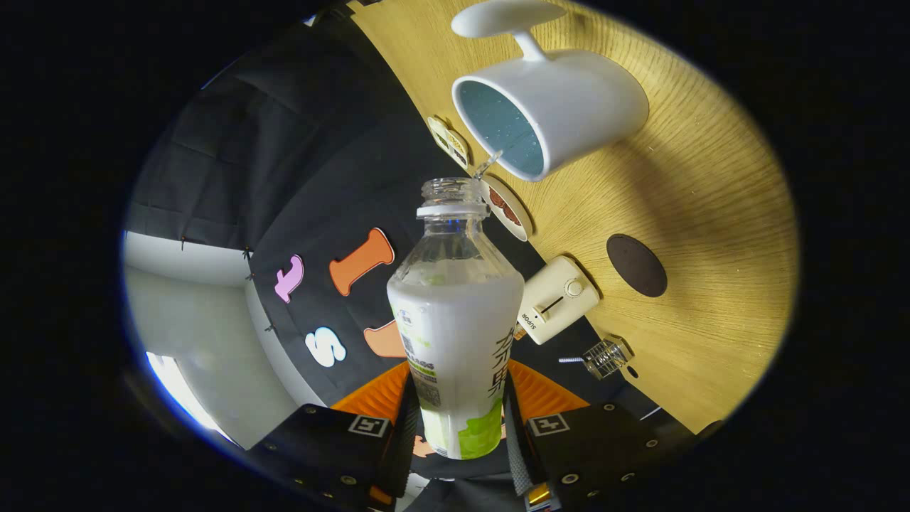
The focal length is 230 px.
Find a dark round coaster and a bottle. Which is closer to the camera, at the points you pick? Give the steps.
Dark round coaster: at (636, 264), depth ~ 20.1 cm
Bottle: at (456, 285), depth ~ 8.1 cm
Depths: 8.1 < 20.1
Answer: bottle
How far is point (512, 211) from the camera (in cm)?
45.9
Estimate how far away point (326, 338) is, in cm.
82.1
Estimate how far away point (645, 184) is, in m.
0.126
